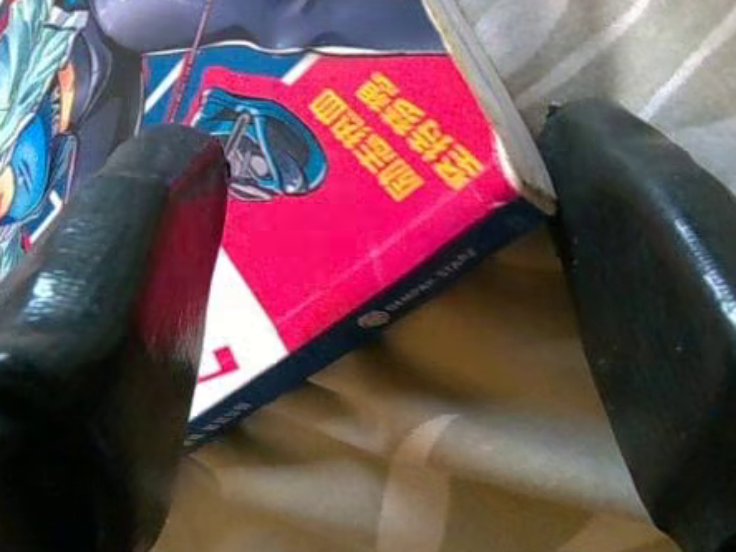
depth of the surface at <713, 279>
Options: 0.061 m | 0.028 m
0.061 m
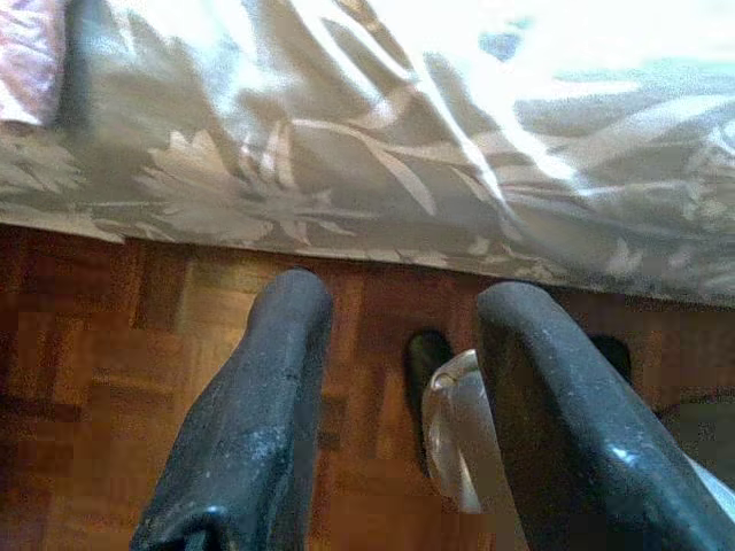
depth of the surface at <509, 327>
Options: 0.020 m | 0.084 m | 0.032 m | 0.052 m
0.084 m
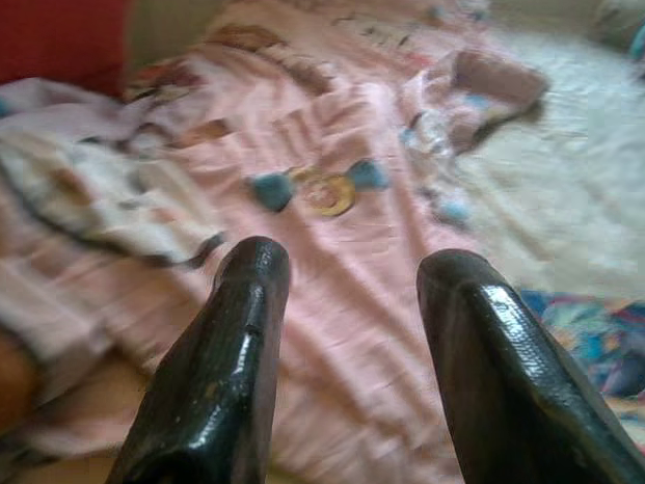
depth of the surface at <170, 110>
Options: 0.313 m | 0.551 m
0.551 m
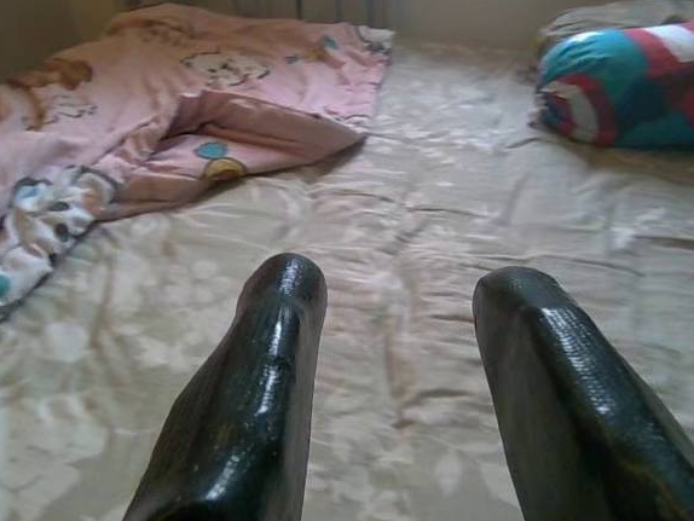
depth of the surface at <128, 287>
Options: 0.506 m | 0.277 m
0.506 m
